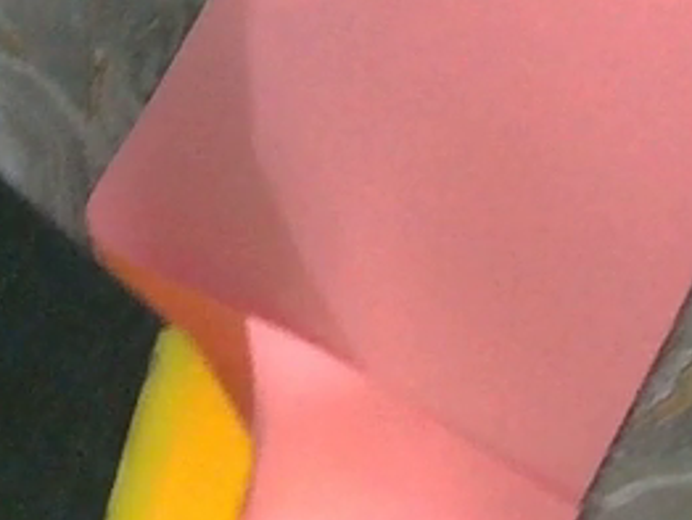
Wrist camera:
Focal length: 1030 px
* **camera range to the spot at (146, 368):** 13.4 centimetres
* **farthest of the spot at (3, 457) and the spot at (72, 191):** The spot at (72, 191)
* **estimated depth of the spot at (503, 291):** 15.5 centimetres
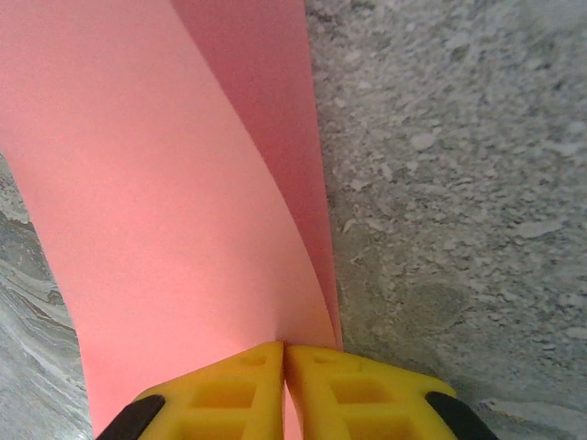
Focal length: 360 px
* **camera range to the spot at (53, 304):** 13.2 centimetres
* **farthest of the spot at (27, 319) and the spot at (483, 307):** The spot at (27, 319)
* **estimated depth of the spot at (400, 398):** 6.2 centimetres
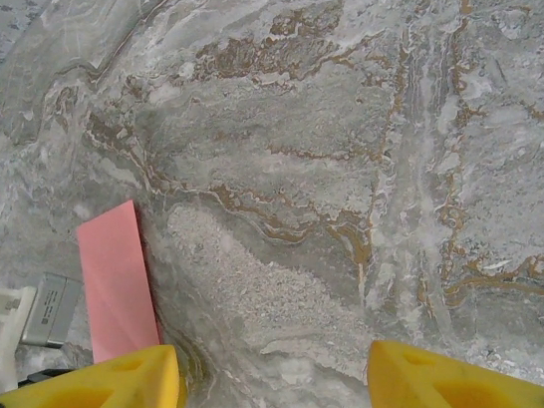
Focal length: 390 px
* **camera range to the spot at (517, 231):** 16.3 centimetres
* **farthest of the spot at (514, 382) and the spot at (213, 285):** The spot at (213, 285)
* **estimated depth of the spot at (308, 267):** 22.5 centimetres
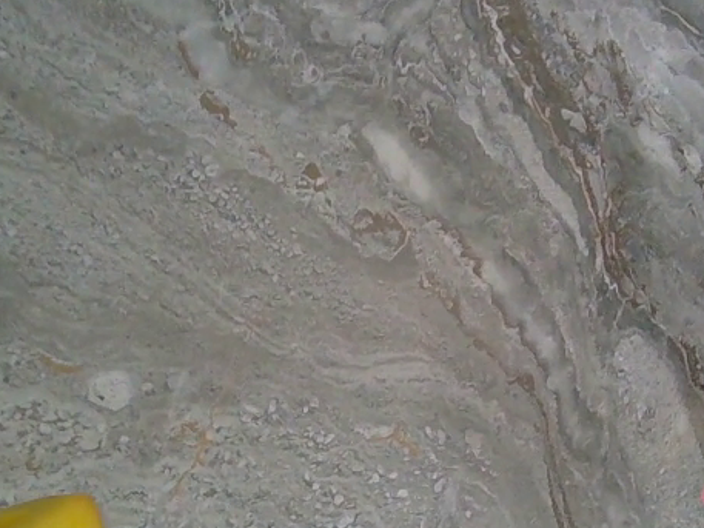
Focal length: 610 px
* **camera range to the spot at (56, 510):** 8.5 centimetres
* **farthest of the spot at (402, 68) and the spot at (207, 160):** The spot at (402, 68)
* **estimated depth of the spot at (239, 320):** 17.6 centimetres
